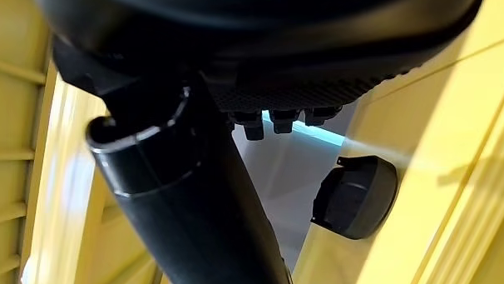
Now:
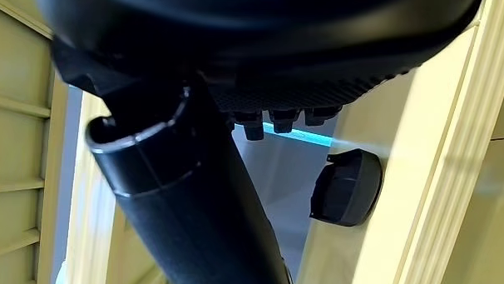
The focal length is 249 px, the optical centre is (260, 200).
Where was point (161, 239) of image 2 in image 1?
on the gripper
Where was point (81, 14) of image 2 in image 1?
on the gripper
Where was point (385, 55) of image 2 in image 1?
on the gripper
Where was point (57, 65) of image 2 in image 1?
on the gripper
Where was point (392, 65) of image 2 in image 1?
on the gripper
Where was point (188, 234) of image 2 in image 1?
on the gripper
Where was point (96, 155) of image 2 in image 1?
on the gripper
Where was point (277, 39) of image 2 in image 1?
on the gripper
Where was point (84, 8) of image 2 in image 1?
on the gripper
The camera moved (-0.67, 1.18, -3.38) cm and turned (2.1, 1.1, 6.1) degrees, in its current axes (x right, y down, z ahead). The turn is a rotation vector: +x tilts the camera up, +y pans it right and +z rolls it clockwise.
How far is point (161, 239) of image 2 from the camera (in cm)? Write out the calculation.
In image 1: it moves with the camera, so can't triangulate
Estimated depth ≈ 5.4 cm
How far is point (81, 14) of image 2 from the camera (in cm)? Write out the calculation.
In image 1: it moves with the camera, so can't triangulate
Estimated depth ≈ 4.0 cm
